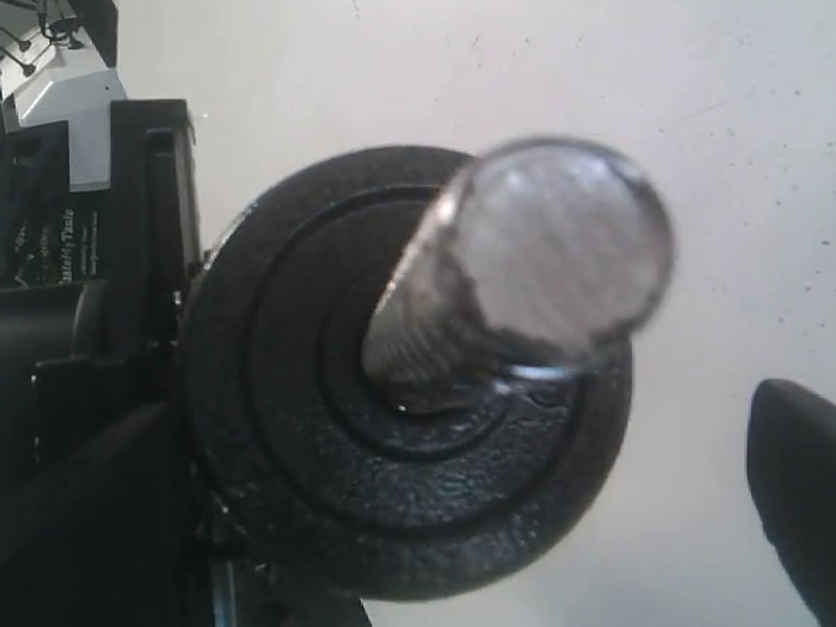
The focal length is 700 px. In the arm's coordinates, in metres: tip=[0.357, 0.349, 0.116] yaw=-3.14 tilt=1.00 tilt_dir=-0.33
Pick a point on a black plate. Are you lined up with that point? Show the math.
Black plate: at (412, 447)
Spot straight below the gripper: (806, 399)
Offset right in the image ≈ 0.013 m (measured in the arm's xy plane; from this camera angle, the point appears left of the landing spot)
Offset up in the image ≈ 0.011 m (measured in the arm's xy plane; from this camera angle, the point appears below the landing spot)
Image right, in the arm's axes = (cos(yaw), sin(yaw)) = (cos(-3.14), sin(-3.14)) = (-1.000, -0.002)
Image up, in the arm's axes = (-sin(yaw), cos(yaw)) = (0.002, -1.000)
Move = offset right × image right + offset up × image up = 0.013 × (-1.000, -0.002) + 0.011 × (0.002, -1.000) = (-0.013, -0.011) m
Goal = tip + move = (0.357, 0.349) + (-0.013, -0.011) = (0.344, 0.338) m
Length of the move = √((-0.013)² + (-0.011)²) = 0.017 m
Lined up (within 0.02 m)? 0.017 < 0.02, so yes
